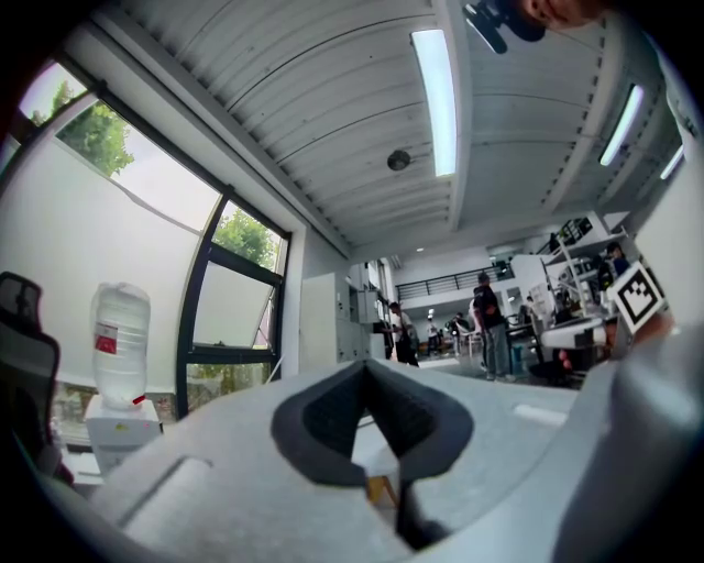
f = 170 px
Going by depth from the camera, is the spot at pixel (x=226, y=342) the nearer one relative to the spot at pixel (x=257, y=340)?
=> yes
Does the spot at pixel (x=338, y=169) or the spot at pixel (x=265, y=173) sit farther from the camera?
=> spot at pixel (x=338, y=169)
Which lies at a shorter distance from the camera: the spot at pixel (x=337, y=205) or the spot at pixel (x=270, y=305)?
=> spot at pixel (x=270, y=305)
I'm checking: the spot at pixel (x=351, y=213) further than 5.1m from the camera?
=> no
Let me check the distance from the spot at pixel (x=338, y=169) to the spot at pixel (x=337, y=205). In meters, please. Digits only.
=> 0.52
